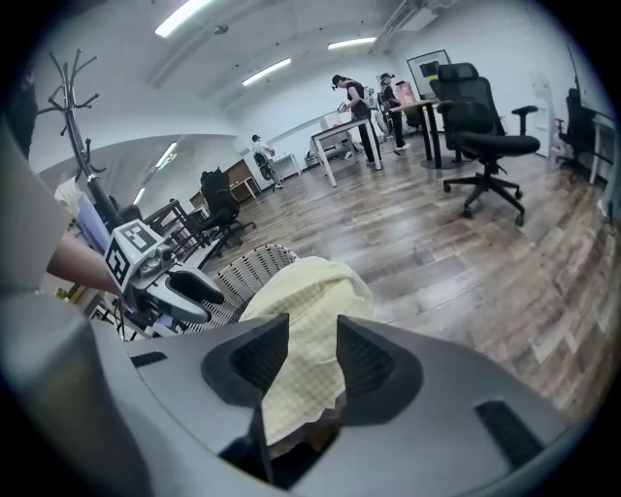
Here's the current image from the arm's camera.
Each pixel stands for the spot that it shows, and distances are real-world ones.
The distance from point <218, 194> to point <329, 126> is 1.98 m.
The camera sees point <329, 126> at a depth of 2.00 m.
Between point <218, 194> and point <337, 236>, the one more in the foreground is point <337, 236>.
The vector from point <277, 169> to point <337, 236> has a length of 4.61 m.
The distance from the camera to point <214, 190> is 1.83 m.
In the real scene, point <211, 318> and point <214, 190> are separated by 2.29 m, point to point.
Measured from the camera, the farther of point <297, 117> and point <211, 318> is point <297, 117>.
